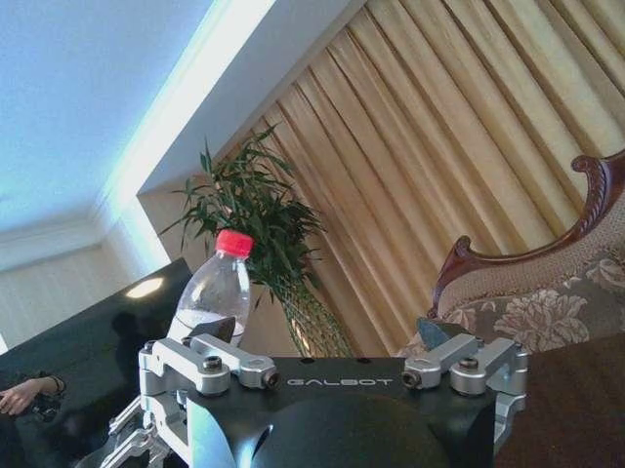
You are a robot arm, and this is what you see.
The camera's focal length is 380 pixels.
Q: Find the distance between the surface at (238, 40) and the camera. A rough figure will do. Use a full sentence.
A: From where the picture was taken, the surface at (238, 40) is about 75 inches away.
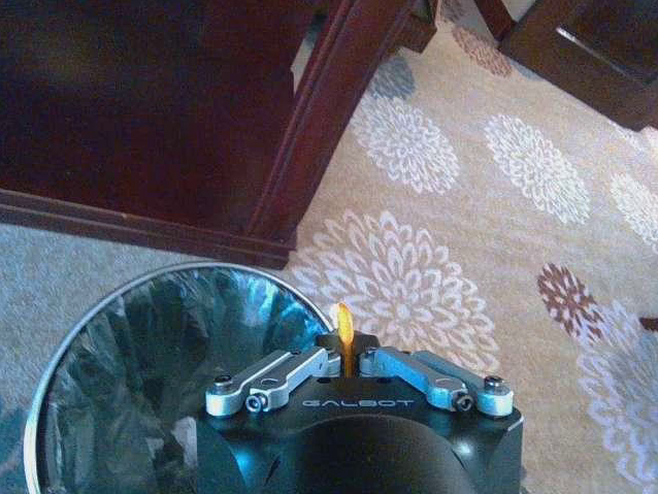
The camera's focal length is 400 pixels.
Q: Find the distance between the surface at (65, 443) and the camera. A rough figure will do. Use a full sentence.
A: From where the picture was taken, the surface at (65, 443) is about 10 inches away.
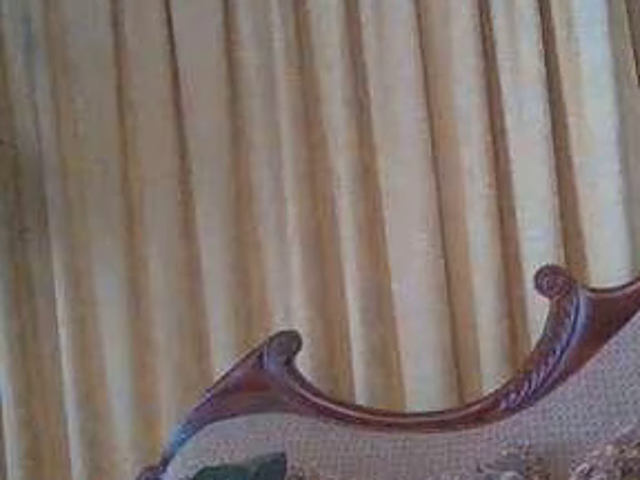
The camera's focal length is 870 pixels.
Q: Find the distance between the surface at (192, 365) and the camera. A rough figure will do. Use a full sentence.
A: From where the picture was taken, the surface at (192, 365) is about 97 inches away.
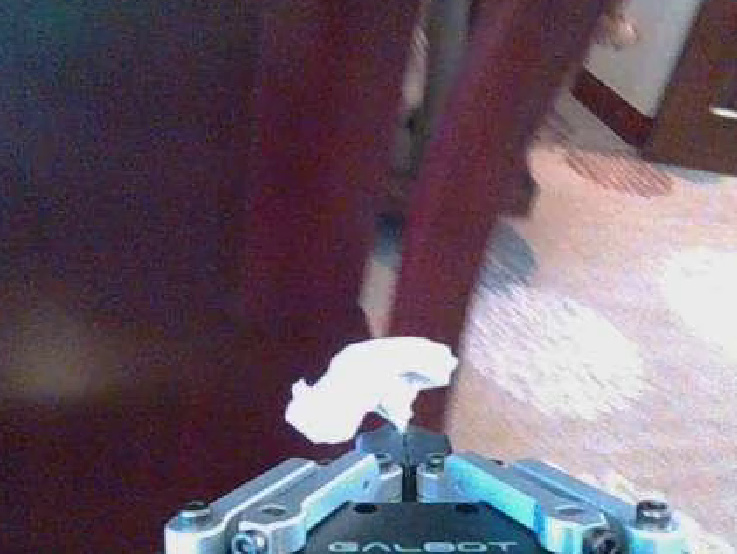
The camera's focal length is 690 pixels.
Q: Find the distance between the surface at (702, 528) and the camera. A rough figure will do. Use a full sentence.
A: From where the picture was taken, the surface at (702, 528) is about 35 inches away.
